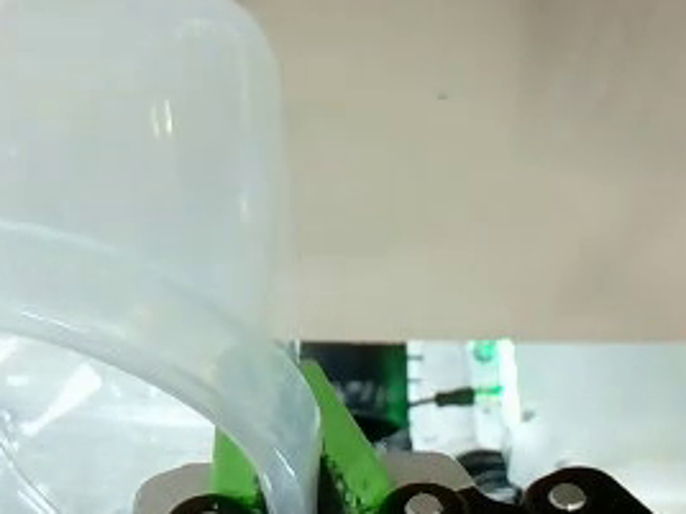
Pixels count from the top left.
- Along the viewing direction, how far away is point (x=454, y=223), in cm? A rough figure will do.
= 39
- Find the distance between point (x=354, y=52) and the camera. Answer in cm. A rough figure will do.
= 33
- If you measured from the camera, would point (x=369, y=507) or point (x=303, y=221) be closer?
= point (x=369, y=507)
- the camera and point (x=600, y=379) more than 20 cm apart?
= Yes.
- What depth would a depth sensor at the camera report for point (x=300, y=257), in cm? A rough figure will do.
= 40
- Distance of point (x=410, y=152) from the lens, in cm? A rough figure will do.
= 36
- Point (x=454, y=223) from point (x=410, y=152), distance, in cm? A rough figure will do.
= 4
